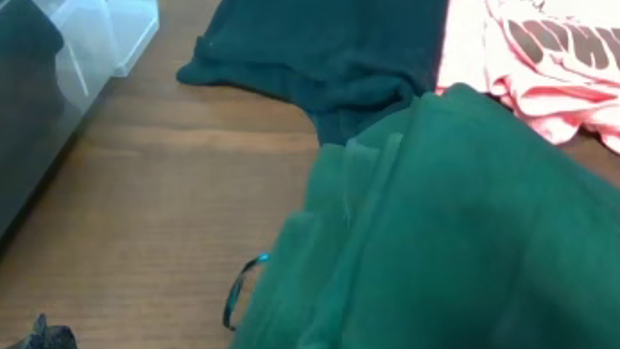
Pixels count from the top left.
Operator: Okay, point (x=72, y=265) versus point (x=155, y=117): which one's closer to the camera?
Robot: point (x=72, y=265)
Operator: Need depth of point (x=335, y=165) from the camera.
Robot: roughly 22.7 cm
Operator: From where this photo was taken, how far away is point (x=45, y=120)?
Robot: roughly 28.9 cm
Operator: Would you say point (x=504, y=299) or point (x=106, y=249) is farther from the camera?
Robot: point (x=106, y=249)
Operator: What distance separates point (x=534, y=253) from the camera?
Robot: roughly 19.8 cm
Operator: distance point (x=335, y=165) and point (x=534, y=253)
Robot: roughly 8.1 cm
